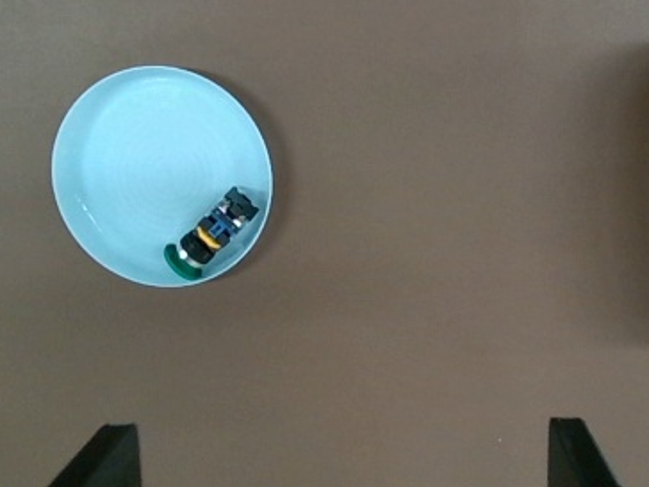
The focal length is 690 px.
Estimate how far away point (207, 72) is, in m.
0.567
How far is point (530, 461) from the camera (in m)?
0.613
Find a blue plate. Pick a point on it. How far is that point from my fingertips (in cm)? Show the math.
Where the fingertips would meet: at (349, 433), depth ≈ 16.4 cm
Blue plate: at (118, 165), depth ≈ 58.1 cm
Forward = object depth − fingertip depth = 58.1 − 16.4 = 41.7 cm
Right of the fingertips ≈ -22.1 cm
Down from the fingertips ≈ -6.8 cm
Straight-line distance = √(forward² + right² + down²) = √(41.7² + (-22.1)² + (-6.8)²) = 47.7 cm
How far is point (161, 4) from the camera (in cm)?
55.9
